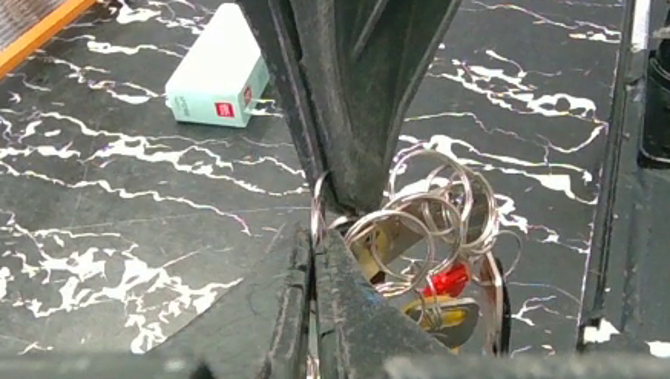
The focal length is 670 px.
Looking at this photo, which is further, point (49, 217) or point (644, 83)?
point (644, 83)

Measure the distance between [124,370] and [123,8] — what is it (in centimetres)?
63.0

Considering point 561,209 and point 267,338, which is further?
point 561,209

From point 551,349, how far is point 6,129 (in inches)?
16.04

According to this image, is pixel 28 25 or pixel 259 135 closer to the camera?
pixel 259 135

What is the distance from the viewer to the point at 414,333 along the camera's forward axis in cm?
8.7

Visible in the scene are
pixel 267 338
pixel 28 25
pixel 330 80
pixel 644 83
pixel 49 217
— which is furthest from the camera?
pixel 28 25

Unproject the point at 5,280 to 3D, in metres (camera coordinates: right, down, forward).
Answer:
(-0.195, 0.053, 0.389)

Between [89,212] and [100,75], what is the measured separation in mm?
157

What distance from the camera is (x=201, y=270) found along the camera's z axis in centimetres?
38.2

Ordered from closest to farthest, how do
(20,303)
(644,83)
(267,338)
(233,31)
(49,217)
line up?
(267,338) < (20,303) < (49,217) < (644,83) < (233,31)

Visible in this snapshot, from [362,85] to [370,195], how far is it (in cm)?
2.7

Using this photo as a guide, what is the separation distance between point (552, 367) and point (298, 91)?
12.7cm

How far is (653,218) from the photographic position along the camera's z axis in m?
0.39

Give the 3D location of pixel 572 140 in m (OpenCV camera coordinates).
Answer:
(0.155, -0.032, 0.435)

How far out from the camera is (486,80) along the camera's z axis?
486 millimetres

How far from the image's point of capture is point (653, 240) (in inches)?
14.76

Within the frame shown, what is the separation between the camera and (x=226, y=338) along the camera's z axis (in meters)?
0.08

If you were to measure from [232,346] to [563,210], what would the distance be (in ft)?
1.13

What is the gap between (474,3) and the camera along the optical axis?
1.843 ft

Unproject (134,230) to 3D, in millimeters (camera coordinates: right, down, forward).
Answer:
(-124, 25, 409)

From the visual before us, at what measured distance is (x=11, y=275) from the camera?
0.39 meters

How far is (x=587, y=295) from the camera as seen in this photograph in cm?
35.5
